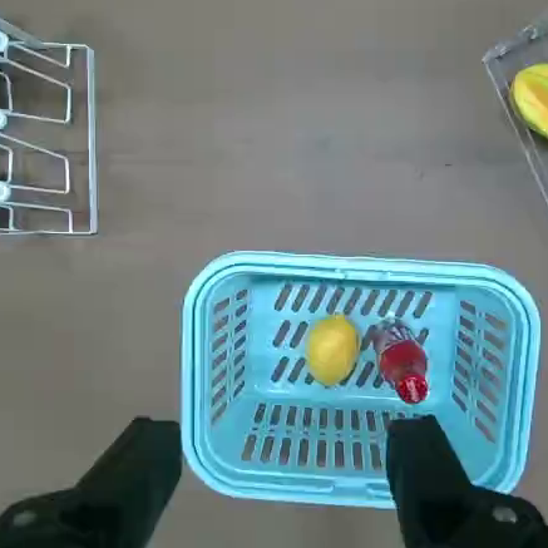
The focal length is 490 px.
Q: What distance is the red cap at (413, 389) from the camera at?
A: about 17.0 inches
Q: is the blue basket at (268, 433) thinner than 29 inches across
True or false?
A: true
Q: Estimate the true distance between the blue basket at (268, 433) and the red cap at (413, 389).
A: about 7.7 inches
